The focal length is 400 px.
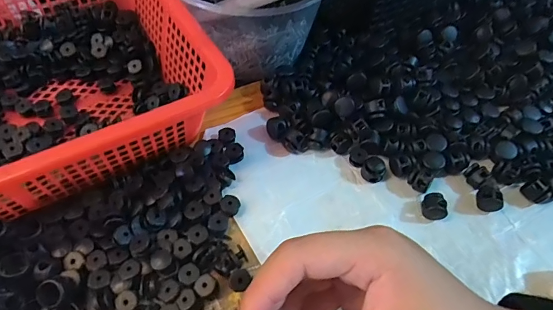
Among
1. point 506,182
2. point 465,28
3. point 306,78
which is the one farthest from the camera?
point 465,28

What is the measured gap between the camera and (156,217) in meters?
0.255

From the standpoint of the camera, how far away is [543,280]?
0.249 m

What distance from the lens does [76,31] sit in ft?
1.164

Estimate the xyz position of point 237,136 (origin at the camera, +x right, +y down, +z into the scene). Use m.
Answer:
(-0.032, -0.015, 0.317)

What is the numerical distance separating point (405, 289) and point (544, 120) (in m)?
0.236

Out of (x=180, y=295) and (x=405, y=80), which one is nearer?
(x=180, y=295)

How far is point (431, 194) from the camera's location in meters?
0.278

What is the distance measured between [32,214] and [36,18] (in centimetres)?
18.4

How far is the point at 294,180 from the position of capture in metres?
0.297

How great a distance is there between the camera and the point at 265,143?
314 millimetres

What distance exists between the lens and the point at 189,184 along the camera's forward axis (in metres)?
0.273

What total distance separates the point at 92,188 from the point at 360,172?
0.195 metres

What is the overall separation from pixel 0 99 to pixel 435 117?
1.154ft

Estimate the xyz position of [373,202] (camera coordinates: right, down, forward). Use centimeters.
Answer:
(7.1, 3.4, 28.9)

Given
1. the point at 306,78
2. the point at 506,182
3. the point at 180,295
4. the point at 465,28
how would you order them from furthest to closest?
1. the point at 465,28
2. the point at 306,78
3. the point at 506,182
4. the point at 180,295

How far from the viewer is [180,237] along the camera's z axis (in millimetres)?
258

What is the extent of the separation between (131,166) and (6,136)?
0.305 feet

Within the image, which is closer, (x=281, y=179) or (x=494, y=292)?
(x=494, y=292)

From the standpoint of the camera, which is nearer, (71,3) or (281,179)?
(281,179)

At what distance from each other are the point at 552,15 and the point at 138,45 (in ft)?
1.325

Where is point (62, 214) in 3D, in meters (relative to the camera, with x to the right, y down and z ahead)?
(-0.145, 0.040, 0.268)

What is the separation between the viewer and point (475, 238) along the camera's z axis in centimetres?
27.4
